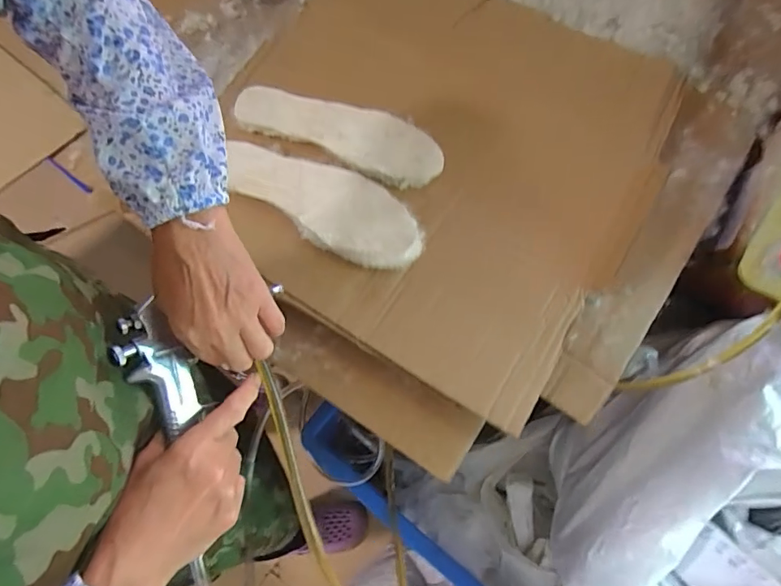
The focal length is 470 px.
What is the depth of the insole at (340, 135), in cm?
60.2
